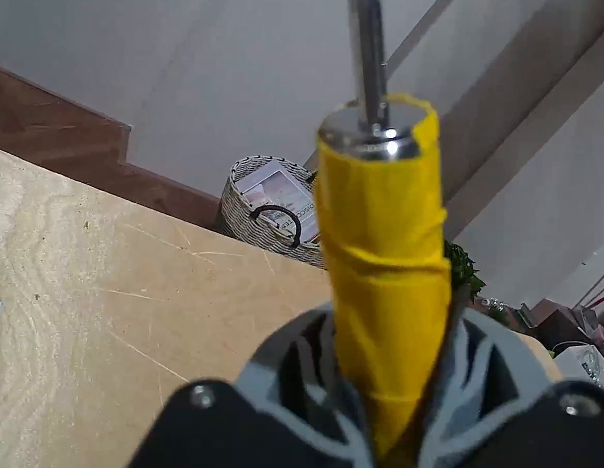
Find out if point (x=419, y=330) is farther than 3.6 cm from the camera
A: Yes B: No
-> A
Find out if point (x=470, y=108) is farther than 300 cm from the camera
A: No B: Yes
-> A
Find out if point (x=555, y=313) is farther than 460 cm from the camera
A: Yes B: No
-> B
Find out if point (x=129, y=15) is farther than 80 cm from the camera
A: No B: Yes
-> B
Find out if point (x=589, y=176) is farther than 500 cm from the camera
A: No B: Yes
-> A
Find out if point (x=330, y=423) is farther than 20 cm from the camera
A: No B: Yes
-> A
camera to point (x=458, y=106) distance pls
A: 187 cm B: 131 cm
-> A
